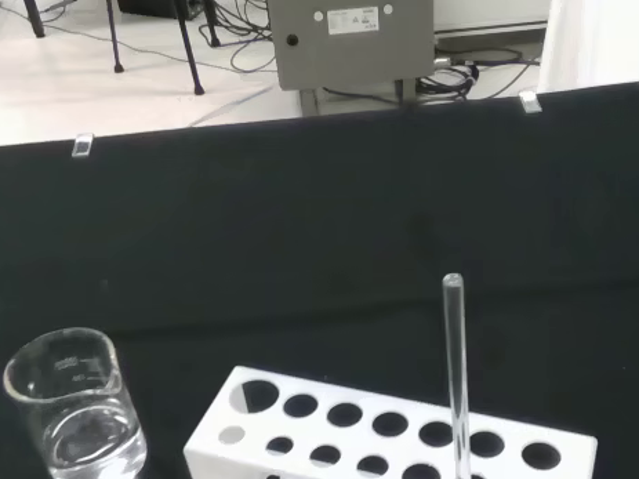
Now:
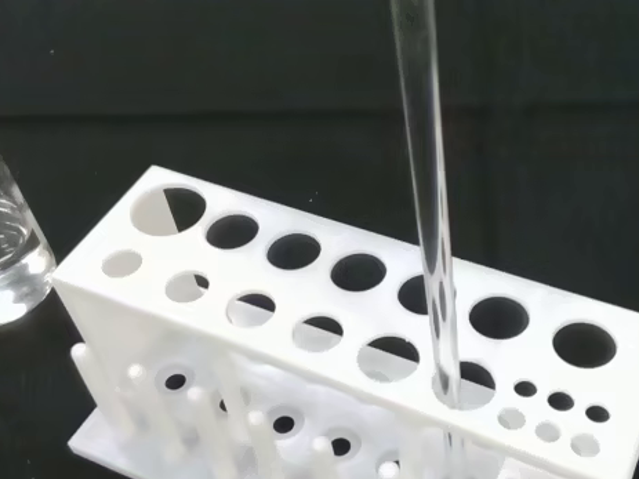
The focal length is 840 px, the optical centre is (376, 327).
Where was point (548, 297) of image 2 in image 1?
[514, 428]
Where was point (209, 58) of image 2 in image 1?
[228, 279]
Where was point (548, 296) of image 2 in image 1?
[514, 427]
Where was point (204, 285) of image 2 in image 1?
[290, 443]
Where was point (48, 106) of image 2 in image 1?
[111, 326]
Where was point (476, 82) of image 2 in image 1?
[429, 281]
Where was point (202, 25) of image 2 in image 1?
[217, 254]
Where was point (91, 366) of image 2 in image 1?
out of view
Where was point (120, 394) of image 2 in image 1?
out of view
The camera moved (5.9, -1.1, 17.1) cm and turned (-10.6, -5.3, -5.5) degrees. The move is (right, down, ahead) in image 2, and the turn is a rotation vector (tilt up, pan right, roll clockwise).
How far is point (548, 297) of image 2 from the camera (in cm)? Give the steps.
In image 1: (514, 428)
Lens distortion: small
With the camera's turn undone = (514, 428) rotated by (10.6, 5.3, 5.5) degrees = (591, 289)
Disparity in x = 591 - 548 = 43 px
Pixels from centre = 591 - 376 = 215 px
Depth = (focal length × move right - pixels from centre × move ahead) / disparity = (840 × 5.9 - 215 × 17.1) / 43 = (4956 - 3676.5) / 43 = 1279.5 / 43 = 29.8 cm
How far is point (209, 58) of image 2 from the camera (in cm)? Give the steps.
In image 1: (228, 279)
Lens distortion: small
With the camera's turn undone = (228, 279) rotated by (10.6, 5.3, 5.5) degrees = (317, 111)
Disparity in x = 317 - 209 = 108 px
Pixels from centre = 317 - 376 = -59 px
Depth = (focal length × move right - pixels from centre × move ahead) / disparity = (840 × 5.9 - (-59) × 17.1) / 108 = (4956 - (-1008.9)) / 108 = 5964.9 / 108 = 55.2 cm
